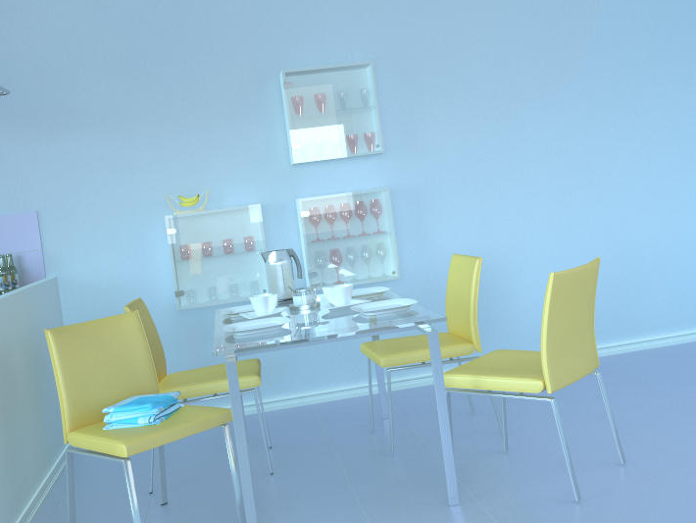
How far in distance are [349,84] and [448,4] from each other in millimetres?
714

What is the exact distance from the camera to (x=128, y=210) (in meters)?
4.21

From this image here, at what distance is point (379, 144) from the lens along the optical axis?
4201mm

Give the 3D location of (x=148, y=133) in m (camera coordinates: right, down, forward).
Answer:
(-0.97, -0.62, 4.20)

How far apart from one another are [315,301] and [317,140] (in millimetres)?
1022

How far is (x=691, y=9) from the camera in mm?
4565

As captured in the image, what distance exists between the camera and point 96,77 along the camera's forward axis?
4145 millimetres

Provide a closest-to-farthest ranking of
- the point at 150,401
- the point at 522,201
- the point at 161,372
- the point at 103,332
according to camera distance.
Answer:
the point at 150,401, the point at 103,332, the point at 161,372, the point at 522,201

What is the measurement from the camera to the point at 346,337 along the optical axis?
9.10 ft

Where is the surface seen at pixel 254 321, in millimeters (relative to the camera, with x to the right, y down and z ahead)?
(-331, 211, 3096)

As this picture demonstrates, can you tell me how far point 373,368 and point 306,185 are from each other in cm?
98

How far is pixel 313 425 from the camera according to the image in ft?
13.0

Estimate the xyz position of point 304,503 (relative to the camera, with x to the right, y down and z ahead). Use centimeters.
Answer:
(-15, 81, 297)

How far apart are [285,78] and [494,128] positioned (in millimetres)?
1118

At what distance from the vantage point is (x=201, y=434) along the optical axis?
407 centimetres

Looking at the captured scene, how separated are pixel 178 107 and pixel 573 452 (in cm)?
242

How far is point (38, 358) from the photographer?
3592 millimetres

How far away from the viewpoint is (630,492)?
2686 mm

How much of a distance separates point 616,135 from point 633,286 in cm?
80

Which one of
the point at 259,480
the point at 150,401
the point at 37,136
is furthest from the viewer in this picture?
the point at 37,136

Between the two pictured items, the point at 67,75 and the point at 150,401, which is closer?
the point at 150,401

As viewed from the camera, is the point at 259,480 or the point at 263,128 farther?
the point at 263,128
